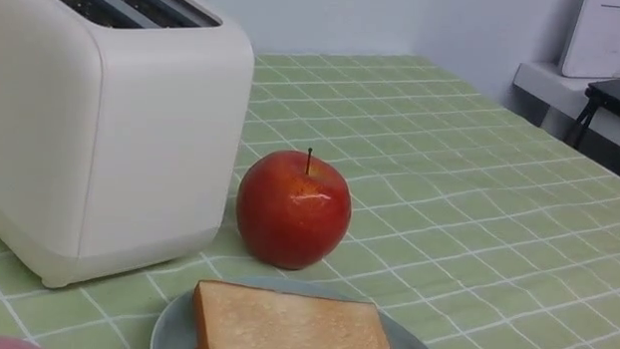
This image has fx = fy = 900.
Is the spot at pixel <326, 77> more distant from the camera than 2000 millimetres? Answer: No
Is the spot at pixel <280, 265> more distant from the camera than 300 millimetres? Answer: Yes
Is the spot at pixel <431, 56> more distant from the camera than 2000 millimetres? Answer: No
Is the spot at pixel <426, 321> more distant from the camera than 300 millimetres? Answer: Yes
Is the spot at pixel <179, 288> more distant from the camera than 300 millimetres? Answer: Yes
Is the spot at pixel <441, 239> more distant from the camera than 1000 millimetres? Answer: No
